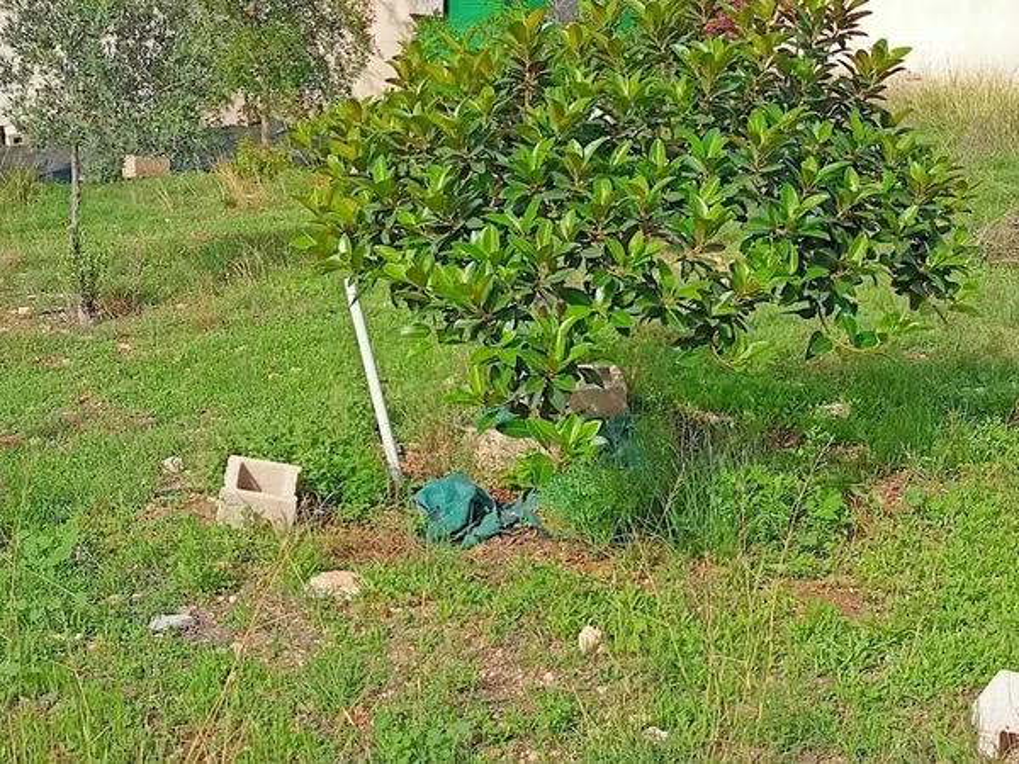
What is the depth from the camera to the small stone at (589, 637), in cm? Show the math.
Opposite edges: (589, 625), (589, 653)
Physical size across the view ≈ 7.8 cm
Apparent size = 653 − 625 = 28 px
Focal length ≈ 1390 px
Depth = focal length × physical size / apparent size = 1390 × 7.8 / 28 = 387.2 cm
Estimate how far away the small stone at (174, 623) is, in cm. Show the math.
Opposite edges: (148, 625), (194, 621)
Physical size across the view ≈ 13.1 cm
Apparent size = √((194 − 148)² + (625 − 621)²) = 46 px
Depth = focal length × physical size / apparent size = 1390 × 13.1 / 46 = 395.8 cm
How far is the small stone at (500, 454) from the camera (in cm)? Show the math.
Opposite edges: (466, 445), (537, 446)
Physical size across the view ≈ 26.0 cm
Apparent size = √((537 − 466)² + (446 − 445)²) = 71 px
Depth = focal length × physical size / apparent size = 1390 × 26.0 / 71 = 509.0 cm
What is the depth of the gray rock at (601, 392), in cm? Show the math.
Opposite edges: (569, 396), (627, 395)
Physical size across the view ≈ 21.8 cm
Apparent size = √((627 − 569)² + (396 − 395)²) = 58 px
Depth = focal length × physical size / apparent size = 1390 × 21.8 / 58 = 522.4 cm
